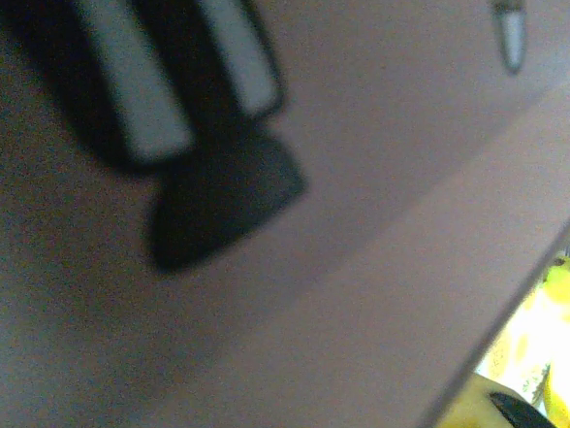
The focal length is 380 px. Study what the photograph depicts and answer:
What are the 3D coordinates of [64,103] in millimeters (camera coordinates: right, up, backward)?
(-49, 25, -84)

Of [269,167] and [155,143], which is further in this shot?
[269,167]

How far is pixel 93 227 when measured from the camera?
90mm

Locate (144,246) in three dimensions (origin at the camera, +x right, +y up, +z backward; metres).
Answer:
(-0.036, -0.008, -0.096)

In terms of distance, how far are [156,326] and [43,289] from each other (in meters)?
0.03

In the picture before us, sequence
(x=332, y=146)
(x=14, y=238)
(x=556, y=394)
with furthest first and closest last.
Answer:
(x=556, y=394)
(x=332, y=146)
(x=14, y=238)

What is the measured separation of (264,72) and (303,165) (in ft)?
0.10

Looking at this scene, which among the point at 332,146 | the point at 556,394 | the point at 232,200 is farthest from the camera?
the point at 556,394

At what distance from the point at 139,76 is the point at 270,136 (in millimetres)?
40

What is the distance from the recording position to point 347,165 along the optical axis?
138 millimetres

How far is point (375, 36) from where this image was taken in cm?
13.8

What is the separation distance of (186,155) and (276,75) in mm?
39

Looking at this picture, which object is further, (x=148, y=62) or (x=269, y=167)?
(x=269, y=167)

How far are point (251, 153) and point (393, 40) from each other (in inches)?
3.08

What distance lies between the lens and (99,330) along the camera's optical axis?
94 mm

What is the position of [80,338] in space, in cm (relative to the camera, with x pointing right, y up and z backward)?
(-5.0, -3.0, -9.2)

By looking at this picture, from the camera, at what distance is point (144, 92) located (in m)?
0.09

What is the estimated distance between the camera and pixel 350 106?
13.6 cm

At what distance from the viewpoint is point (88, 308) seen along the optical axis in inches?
3.62

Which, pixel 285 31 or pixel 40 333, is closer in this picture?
pixel 40 333

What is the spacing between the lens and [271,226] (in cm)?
11.9

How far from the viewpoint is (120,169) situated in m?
0.09

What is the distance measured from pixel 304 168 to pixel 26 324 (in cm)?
8.7
